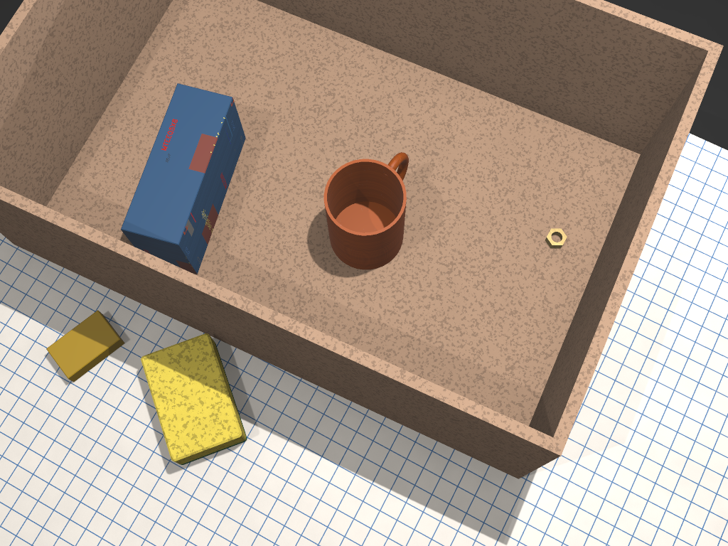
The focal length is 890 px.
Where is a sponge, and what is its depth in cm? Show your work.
Position in the image: (193, 399)
Edges: (174, 345), (210, 453)
Apparent span = sqrt((210 - 174)**2 + (453 - 345)**2) = 114 px
Physical span ~ 11.6 cm
Distance = focal length * physical span / apparent span = 890 * 11.6 / 114 = 90.6 cm
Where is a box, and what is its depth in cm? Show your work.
Position in the image: (85, 346)
Edges: (59, 366), (112, 326)
Apparent span = sqrt((112 - 59)**2 + (366 - 326)**2) = 66 px
Physical span ~ 6.7 cm
Distance = focal length * physical span / apparent span = 890 * 6.7 / 66 = 90.3 cm
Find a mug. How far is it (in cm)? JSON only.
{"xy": [367, 210], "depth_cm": 98.9}
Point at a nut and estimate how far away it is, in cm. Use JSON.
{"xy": [558, 233], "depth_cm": 97.5}
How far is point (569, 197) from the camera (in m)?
0.994
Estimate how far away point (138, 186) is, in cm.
89.9
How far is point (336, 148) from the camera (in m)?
1.016
